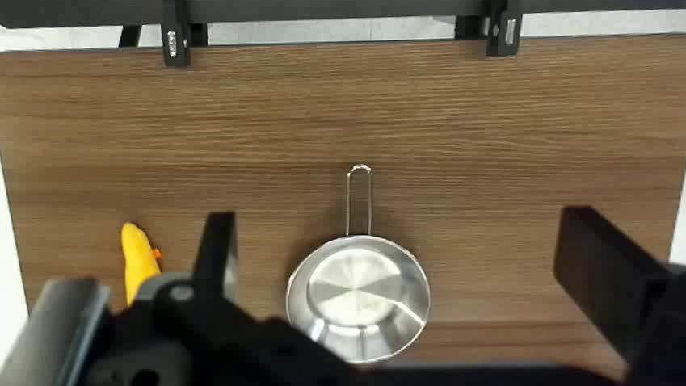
Prompt: What's the z-distance of the spot at 302,107 from the camera?
Response: The camera is 0.517 m from the spot at 302,107.

Prompt: How far off is the spot at 284,304 from whoever took this picture?
Response: That's 0.595 m.

Prompt: How far does the camera sit from the spot at 318,273?
Response: 0.570 m or so.

